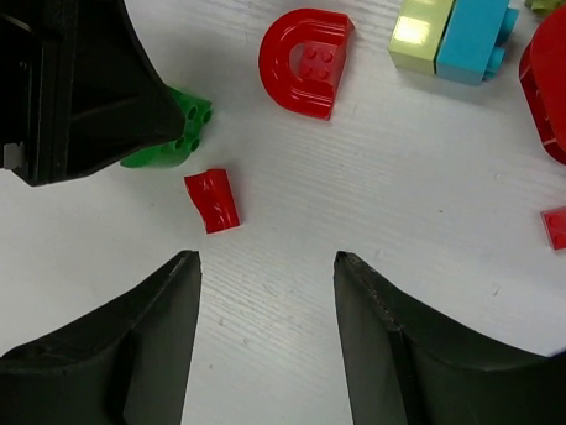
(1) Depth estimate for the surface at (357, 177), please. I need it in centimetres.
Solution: roughly 23.7cm
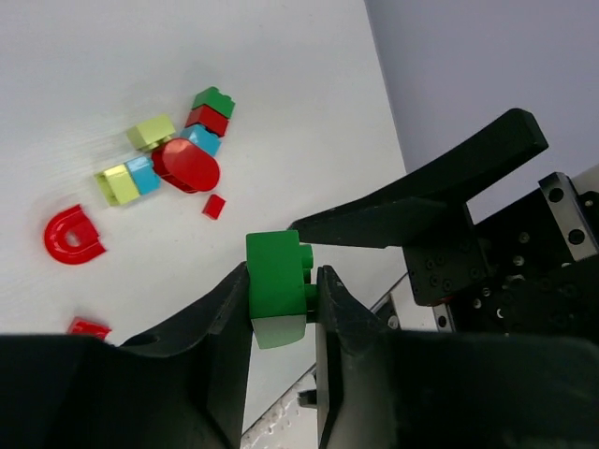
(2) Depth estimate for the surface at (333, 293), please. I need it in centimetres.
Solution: roughly 10.9cm
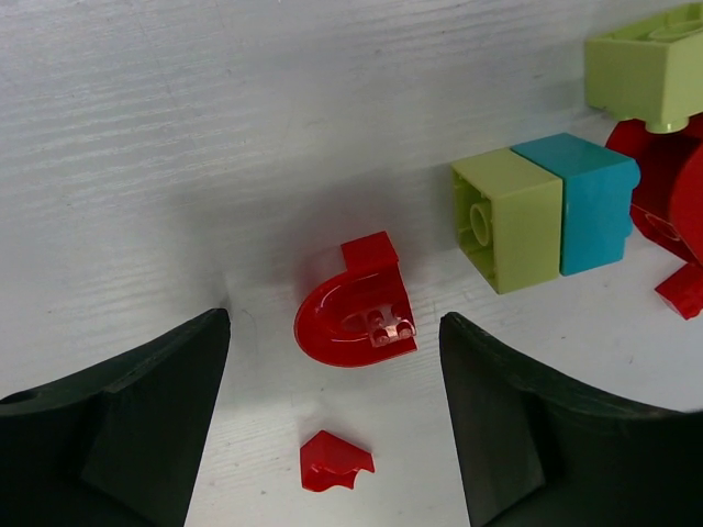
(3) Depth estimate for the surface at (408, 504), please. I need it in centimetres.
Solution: roughly 23.0cm
